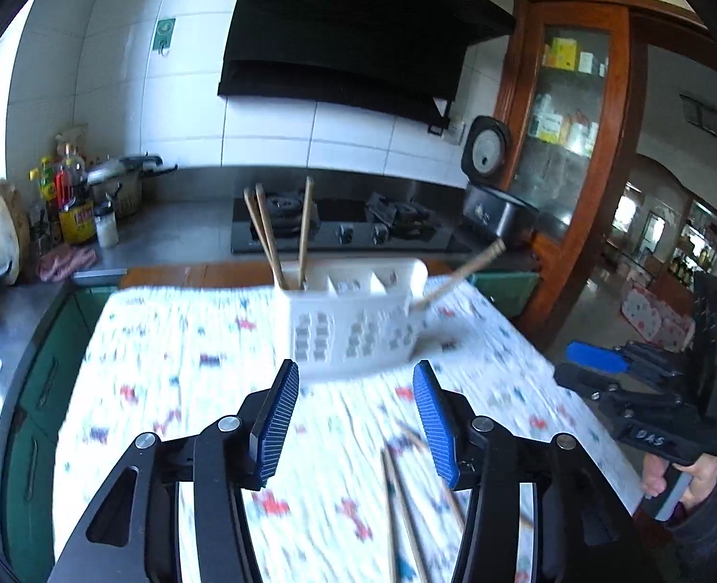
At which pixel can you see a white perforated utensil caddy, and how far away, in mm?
(353,319), 325 mm

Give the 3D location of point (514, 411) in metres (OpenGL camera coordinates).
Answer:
(0.233, -0.179, -0.369)

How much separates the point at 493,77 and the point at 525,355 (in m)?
1.315

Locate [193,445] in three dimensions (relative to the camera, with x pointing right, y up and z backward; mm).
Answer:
(-48, -45, -68)

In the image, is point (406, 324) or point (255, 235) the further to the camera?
point (255, 235)

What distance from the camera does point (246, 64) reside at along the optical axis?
70.2cm

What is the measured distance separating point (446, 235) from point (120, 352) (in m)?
1.021

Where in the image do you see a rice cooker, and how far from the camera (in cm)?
(492, 199), 99.4 cm

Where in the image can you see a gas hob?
[344,223]

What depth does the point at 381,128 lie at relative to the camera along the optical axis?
1.055m

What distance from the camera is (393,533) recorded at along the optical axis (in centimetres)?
21.6

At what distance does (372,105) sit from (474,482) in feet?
3.739

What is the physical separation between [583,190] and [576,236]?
0.184m

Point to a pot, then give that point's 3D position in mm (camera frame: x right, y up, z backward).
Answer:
(129,193), at (-724, 312, -681)

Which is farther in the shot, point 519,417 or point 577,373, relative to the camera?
point 519,417

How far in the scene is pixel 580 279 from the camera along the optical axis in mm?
1005

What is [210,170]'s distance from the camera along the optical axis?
898mm

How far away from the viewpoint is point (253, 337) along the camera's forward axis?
41.9 cm

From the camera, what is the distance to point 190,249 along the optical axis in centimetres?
63.0

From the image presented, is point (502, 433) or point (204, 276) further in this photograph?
point (204, 276)

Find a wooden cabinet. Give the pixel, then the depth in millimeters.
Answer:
(573,128), 845 millimeters

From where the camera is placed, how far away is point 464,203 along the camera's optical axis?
111.0 cm
